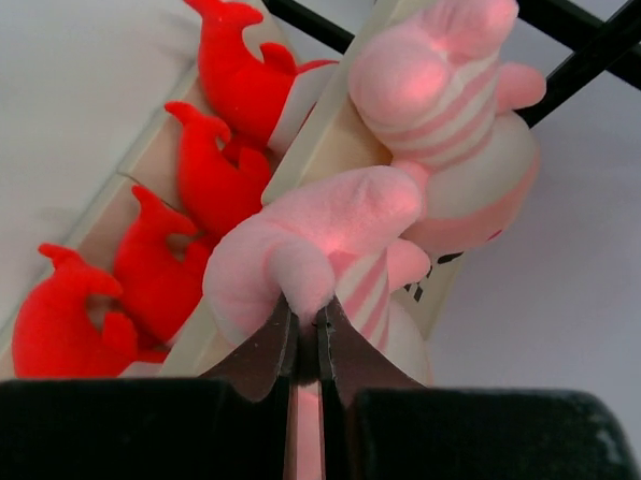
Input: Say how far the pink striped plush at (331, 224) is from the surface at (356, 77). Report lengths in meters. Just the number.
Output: 0.111
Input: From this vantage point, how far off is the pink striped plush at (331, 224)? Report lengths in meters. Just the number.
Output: 0.155
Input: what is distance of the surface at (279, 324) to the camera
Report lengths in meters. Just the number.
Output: 0.110
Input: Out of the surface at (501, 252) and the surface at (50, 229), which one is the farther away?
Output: surface at (501, 252)
